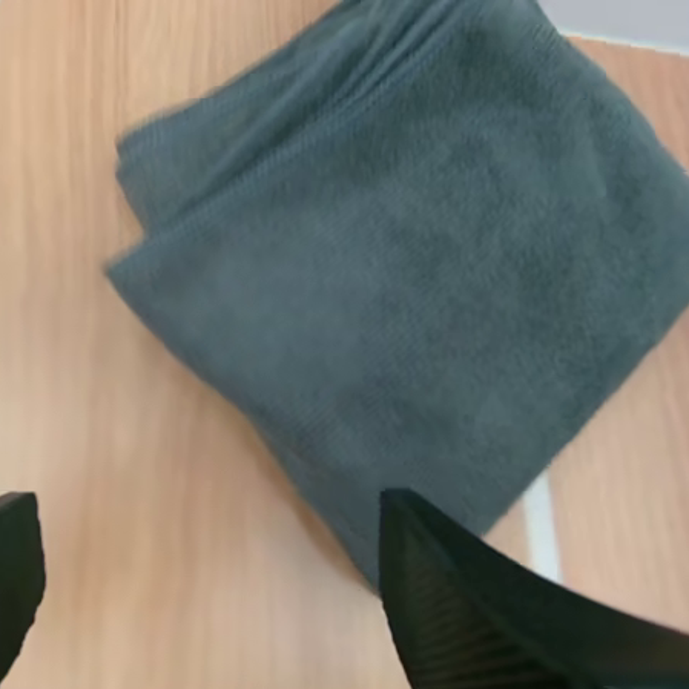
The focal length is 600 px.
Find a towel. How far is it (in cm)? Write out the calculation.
Pixel: (431, 292)
Edge pixels: (258, 65), (577, 430)
Size in the image = sqrt((577 - 258)^2 + (430 - 65)^2) = 485 px
Real size: about 20.3 cm
Distance from the camera = focal length * real size / size in the image = 600 * 20.3 / 485 = 25.1 cm
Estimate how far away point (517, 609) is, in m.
0.07
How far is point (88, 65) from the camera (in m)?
0.24
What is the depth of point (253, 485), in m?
0.22
